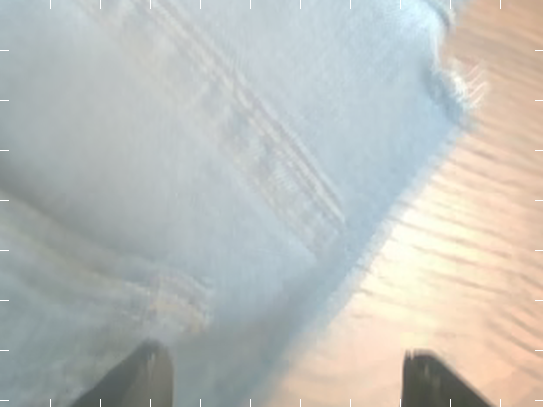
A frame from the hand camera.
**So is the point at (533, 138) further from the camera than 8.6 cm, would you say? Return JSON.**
{"value": true}

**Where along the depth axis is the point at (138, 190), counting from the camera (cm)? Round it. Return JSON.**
{"value_cm": 11}

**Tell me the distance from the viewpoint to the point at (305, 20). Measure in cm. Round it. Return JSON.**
{"value_cm": 11}

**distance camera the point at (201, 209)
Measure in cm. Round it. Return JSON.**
{"value_cm": 11}

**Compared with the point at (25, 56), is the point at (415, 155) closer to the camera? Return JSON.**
{"value": false}

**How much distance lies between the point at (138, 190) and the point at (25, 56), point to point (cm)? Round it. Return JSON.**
{"value_cm": 3}

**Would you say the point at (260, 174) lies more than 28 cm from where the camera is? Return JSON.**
{"value": false}

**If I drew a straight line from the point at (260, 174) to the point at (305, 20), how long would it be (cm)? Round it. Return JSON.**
{"value_cm": 3}

